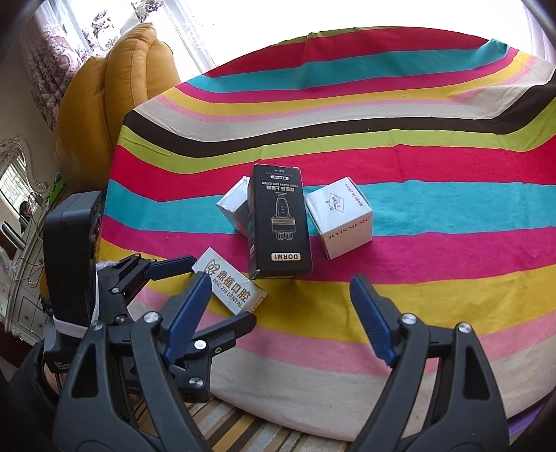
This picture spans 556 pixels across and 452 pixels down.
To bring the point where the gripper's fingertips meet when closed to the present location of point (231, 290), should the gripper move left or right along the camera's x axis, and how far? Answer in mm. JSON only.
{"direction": "left", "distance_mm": 41}

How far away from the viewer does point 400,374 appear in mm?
44

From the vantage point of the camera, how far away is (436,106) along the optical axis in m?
0.26

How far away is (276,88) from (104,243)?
1.600 ft

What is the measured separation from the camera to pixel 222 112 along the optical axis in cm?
43.7

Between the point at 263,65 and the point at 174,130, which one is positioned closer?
the point at 174,130

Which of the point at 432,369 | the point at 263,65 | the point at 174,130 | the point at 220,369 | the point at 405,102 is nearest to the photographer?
the point at 432,369

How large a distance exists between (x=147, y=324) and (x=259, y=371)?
10.2 cm

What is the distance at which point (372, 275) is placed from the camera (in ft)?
0.48

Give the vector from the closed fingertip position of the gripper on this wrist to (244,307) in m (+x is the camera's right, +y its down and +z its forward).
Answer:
(-0.029, 0.033, 0.021)

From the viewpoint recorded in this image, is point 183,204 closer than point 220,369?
No

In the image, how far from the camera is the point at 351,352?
0.12m

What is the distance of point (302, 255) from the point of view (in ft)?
0.46

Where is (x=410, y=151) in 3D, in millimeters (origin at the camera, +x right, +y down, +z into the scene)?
(154, -78, 212)

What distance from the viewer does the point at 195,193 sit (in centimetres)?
31.4

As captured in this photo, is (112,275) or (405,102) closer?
(112,275)

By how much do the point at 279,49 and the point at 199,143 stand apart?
0.968ft

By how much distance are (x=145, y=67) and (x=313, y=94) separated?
41.8 cm

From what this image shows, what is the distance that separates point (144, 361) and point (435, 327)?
11.1 centimetres

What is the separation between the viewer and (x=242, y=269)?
0.628ft

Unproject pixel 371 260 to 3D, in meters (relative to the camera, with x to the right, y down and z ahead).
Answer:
(0.070, 0.034, 0.153)

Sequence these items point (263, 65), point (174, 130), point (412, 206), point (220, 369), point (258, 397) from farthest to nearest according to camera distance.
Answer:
point (263, 65)
point (174, 130)
point (412, 206)
point (220, 369)
point (258, 397)

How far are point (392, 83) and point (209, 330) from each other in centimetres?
48.6

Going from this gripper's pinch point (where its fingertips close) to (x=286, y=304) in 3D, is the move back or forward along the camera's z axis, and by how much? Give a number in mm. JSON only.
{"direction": "forward", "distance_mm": 27}

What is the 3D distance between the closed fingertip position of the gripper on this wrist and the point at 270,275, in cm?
1.1

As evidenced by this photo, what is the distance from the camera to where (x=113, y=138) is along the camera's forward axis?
36.2 centimetres

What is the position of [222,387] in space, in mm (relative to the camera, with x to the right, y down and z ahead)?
(-46, 134, 124)
